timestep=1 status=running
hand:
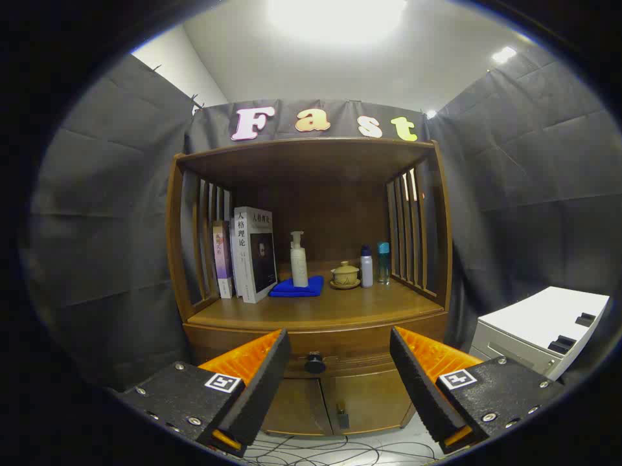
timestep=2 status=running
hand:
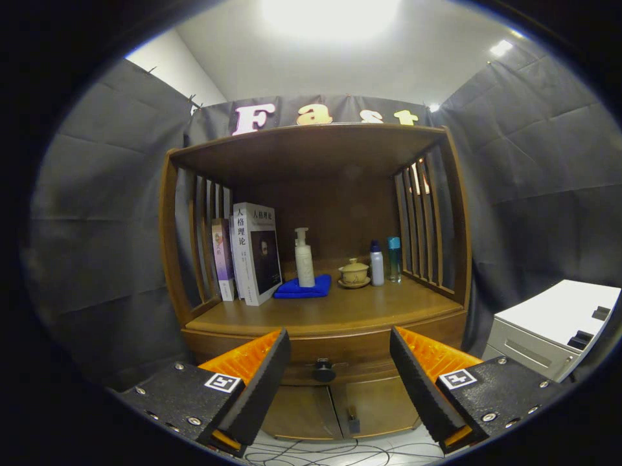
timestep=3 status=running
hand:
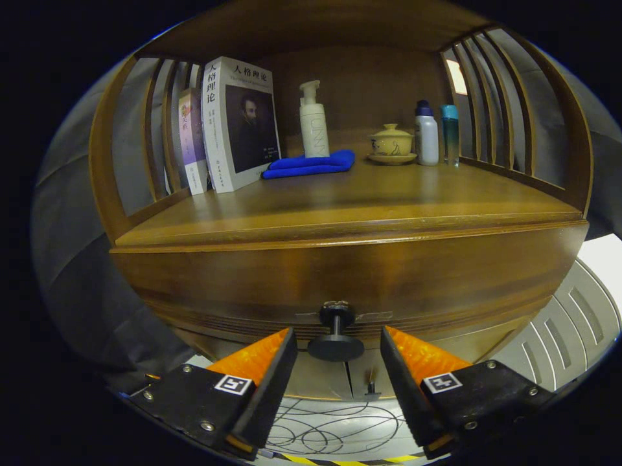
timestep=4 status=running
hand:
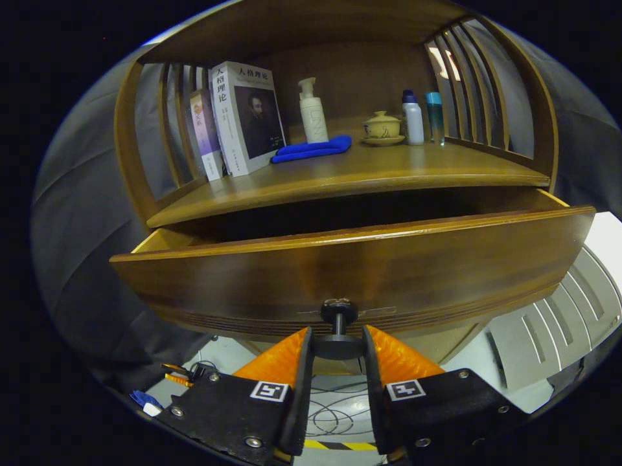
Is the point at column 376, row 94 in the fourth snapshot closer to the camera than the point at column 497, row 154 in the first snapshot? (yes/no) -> yes
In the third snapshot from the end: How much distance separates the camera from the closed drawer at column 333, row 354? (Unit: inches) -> 11.4 in
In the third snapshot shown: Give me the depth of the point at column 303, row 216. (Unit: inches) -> 5.7 in
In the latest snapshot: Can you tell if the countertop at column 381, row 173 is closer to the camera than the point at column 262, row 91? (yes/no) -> yes
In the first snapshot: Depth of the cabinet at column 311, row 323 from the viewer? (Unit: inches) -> 14.3 in
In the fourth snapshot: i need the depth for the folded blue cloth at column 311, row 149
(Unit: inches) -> 13.7 in
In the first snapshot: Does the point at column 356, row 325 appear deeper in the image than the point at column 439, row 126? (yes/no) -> no
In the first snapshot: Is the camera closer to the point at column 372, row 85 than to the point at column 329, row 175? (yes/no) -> no
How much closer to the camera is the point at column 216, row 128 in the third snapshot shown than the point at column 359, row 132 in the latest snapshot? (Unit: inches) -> 8.4 in
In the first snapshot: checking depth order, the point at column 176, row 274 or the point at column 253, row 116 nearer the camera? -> the point at column 176, row 274
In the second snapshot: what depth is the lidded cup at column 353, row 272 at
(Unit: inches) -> 20.7 in
